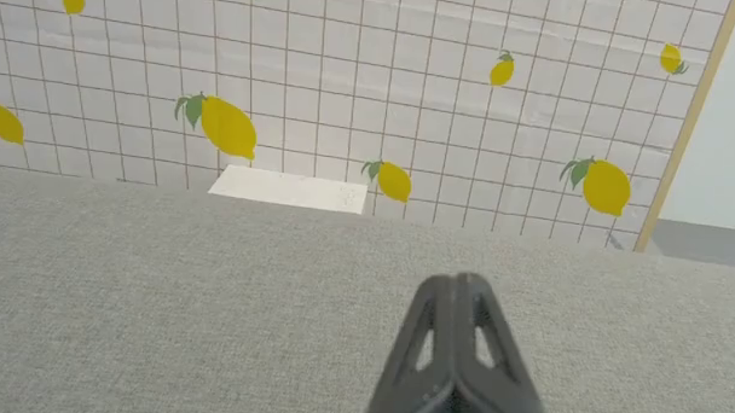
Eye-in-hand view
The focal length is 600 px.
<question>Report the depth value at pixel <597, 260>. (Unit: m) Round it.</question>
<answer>0.41</answer>
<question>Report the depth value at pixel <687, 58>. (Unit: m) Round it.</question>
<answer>0.83</answer>
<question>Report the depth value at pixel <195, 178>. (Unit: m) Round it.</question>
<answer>0.99</answer>
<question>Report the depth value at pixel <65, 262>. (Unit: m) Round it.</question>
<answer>0.35</answer>
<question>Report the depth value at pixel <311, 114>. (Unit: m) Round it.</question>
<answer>0.93</answer>
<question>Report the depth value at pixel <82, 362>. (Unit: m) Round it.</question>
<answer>0.28</answer>
